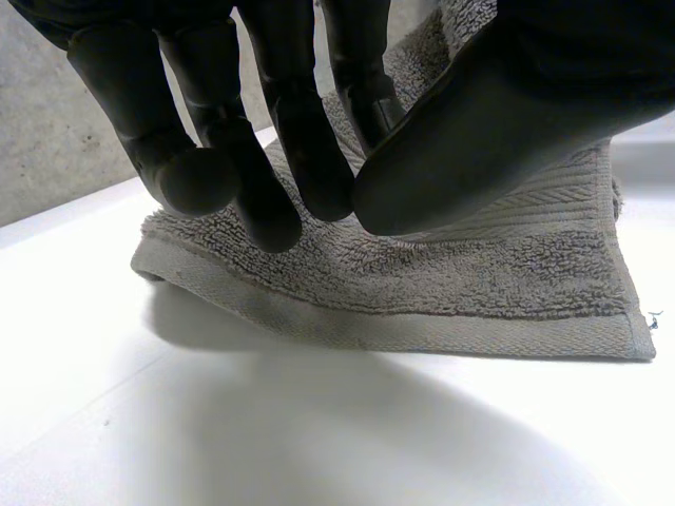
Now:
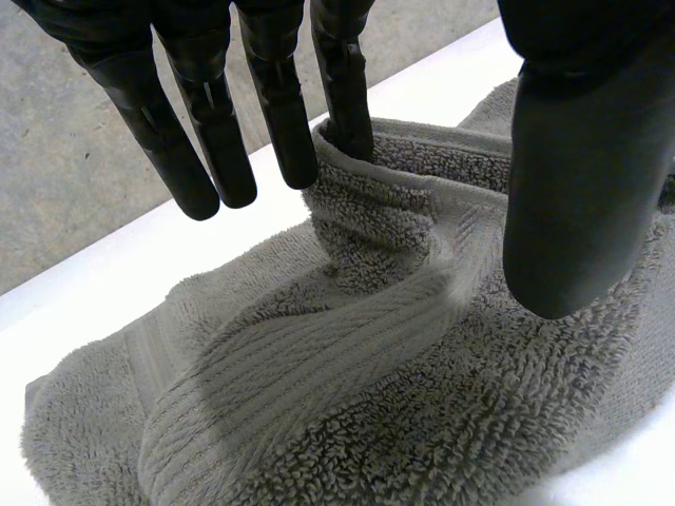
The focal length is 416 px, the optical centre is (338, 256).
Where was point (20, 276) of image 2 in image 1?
out of view
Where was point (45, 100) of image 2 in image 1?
out of view
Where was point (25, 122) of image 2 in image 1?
out of view
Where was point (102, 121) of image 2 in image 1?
out of view
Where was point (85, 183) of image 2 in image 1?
out of view
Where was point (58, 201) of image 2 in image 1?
out of view
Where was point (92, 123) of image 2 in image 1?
out of view
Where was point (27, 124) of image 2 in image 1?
out of view
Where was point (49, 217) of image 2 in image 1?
out of view
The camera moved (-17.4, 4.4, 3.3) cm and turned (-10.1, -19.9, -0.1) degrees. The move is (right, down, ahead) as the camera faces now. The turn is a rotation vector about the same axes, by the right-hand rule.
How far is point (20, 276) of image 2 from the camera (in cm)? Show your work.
In image 1: out of view, so can't triangulate
Depth by eye ≈ 52.8 cm
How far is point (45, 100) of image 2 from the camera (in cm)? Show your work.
In image 1: out of view, so can't triangulate
Depth by eye ≈ 48.8 cm
